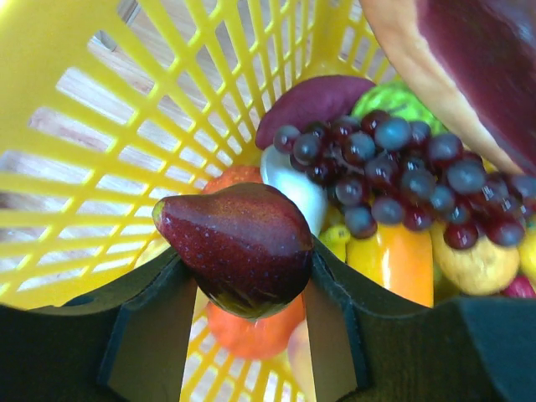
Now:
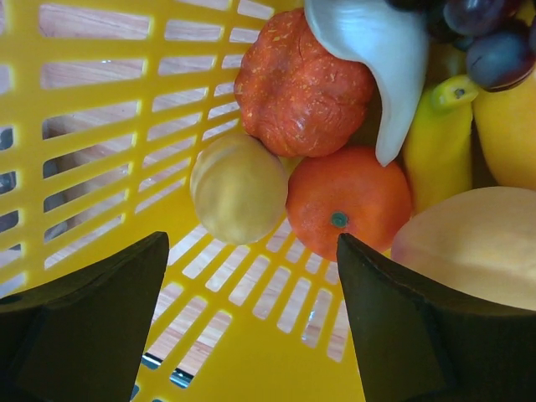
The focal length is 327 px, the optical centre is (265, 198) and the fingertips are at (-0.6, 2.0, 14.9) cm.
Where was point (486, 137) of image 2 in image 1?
[352, 266]
